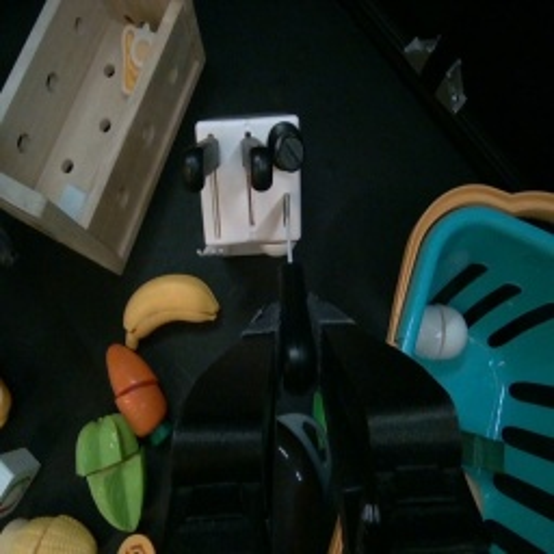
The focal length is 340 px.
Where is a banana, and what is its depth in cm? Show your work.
Location: (167, 304)
Endpoints: (124, 321), (210, 290)
Apparent size = √((210 - 124)² + (321 - 290)²) = 91 px
Actual size ≈ 8.0 cm
Distance = focal length × actual size / apparent size = 340 × 8.0 / 91 = 29.9 cm
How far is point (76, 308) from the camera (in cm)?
32.7
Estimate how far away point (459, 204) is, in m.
0.223
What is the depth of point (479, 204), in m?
0.219
